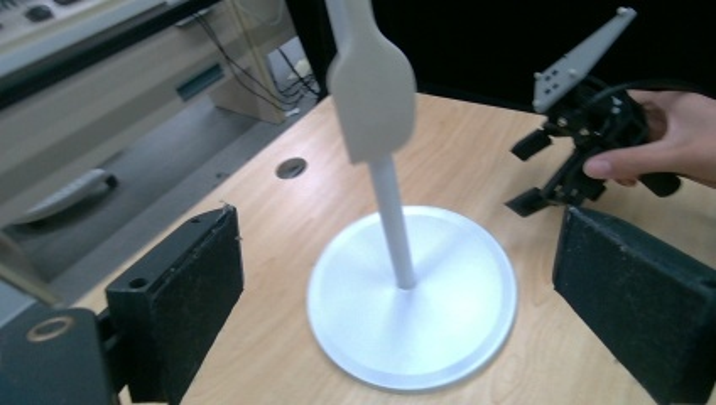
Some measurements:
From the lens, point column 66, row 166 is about 119.3 cm away.
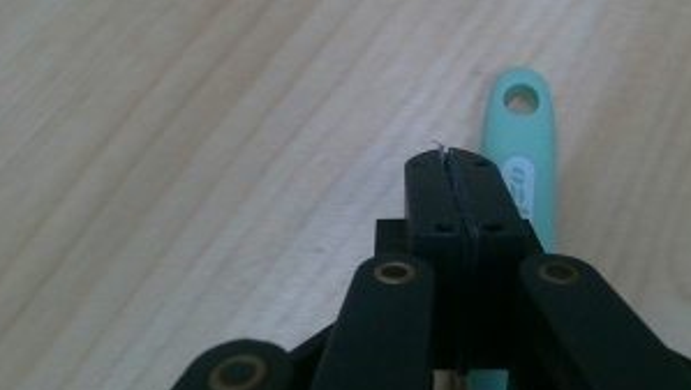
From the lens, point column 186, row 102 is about 13.1 cm away.
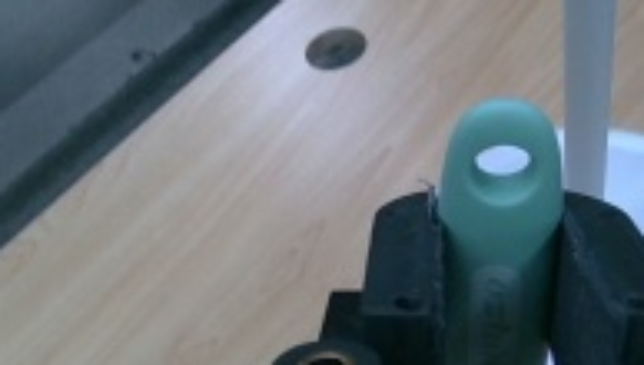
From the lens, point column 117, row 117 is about 154.6 cm away.
